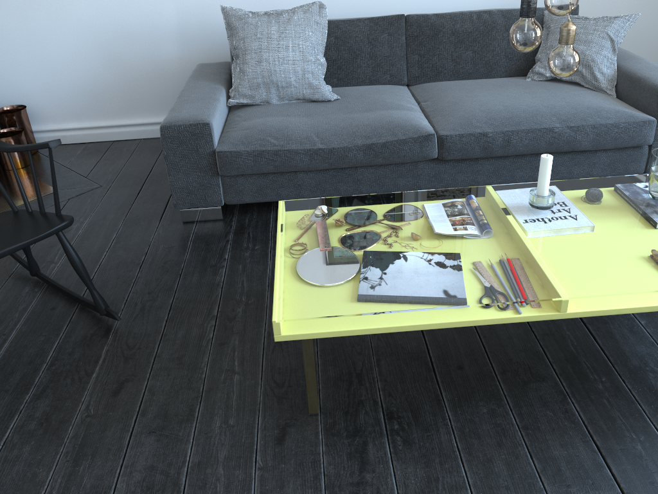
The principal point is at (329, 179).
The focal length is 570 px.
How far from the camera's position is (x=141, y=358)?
1807 mm

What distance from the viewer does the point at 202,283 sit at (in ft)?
7.07

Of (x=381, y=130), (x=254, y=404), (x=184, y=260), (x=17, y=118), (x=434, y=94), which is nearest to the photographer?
(x=254, y=404)

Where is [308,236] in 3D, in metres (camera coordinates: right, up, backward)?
(-0.43, -1.22, -12.14)

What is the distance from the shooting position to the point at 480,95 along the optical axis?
276 centimetres

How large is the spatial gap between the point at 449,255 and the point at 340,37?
920 cm

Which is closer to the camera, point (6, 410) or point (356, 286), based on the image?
point (6, 410)

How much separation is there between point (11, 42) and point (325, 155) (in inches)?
84.5

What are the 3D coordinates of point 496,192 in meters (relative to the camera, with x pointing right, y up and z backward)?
(3.57, -0.27, -12.05)

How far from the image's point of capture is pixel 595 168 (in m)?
2.55

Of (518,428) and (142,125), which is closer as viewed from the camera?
(518,428)

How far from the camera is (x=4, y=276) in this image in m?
2.27

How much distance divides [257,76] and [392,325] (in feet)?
5.54

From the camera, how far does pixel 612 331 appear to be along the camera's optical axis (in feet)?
5.91

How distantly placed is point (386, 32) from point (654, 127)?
53.2 inches

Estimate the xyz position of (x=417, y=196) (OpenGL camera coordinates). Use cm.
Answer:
(204, -39, -1305)

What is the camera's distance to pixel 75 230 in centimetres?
257

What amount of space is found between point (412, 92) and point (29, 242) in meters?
1.98

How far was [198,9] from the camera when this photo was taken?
3270 millimetres

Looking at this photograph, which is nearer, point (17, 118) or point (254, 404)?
point (254, 404)

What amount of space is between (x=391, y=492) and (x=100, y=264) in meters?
1.51

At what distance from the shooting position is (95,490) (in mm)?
1400

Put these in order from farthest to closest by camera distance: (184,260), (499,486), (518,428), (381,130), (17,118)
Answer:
(17,118)
(381,130)
(184,260)
(518,428)
(499,486)
